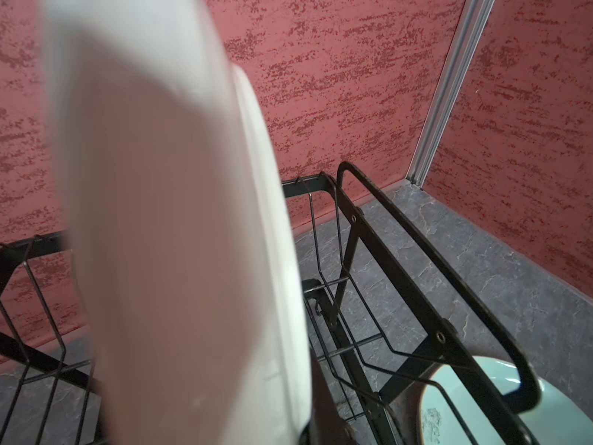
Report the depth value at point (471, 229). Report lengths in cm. 53.5
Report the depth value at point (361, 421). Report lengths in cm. 31.5
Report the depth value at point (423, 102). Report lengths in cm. 55.5
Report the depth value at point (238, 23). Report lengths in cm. 27.7
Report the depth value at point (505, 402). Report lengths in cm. 11.3
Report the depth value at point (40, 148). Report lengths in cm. 24.1
